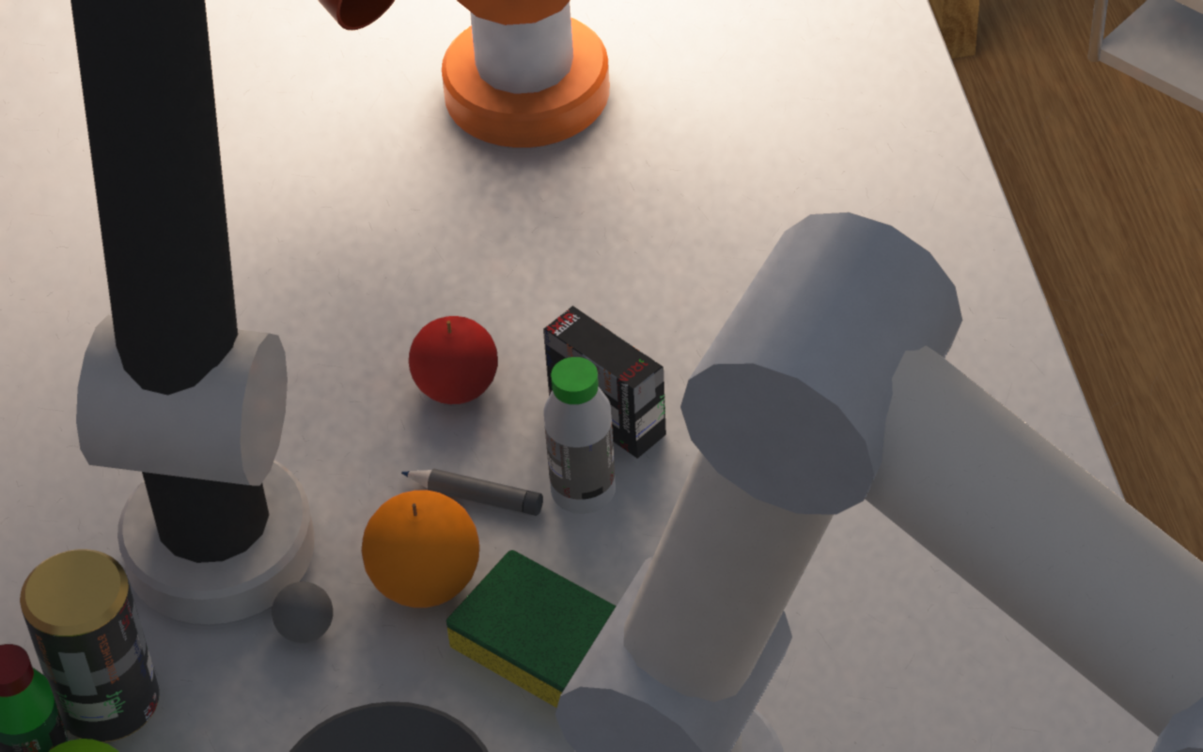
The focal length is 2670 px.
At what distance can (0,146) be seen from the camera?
6.784ft

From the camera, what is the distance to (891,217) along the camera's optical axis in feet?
6.476

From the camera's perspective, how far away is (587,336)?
5.938ft

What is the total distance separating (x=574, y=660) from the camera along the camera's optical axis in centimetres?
168.4

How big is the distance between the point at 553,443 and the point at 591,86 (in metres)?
0.384

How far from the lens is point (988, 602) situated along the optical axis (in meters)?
1.736

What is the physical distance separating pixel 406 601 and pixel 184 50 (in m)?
0.410

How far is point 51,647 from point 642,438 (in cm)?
43.2

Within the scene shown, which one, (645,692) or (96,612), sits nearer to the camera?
(645,692)

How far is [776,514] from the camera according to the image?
4.360ft

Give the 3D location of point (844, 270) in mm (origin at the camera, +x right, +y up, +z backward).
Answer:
(115, 50, -1260)

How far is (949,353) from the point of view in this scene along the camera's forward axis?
1.881m

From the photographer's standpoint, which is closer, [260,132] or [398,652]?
[398,652]

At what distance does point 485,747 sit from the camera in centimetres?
165.0

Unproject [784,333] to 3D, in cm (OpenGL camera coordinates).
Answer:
(8.5, 2.0, -123.5)

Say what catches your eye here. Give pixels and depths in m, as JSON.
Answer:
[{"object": "can", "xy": [90, 644], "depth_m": 1.613}, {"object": "sponge", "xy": [528, 625], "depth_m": 1.704}]

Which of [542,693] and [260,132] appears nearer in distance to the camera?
[542,693]

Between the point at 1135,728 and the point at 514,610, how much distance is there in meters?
0.398
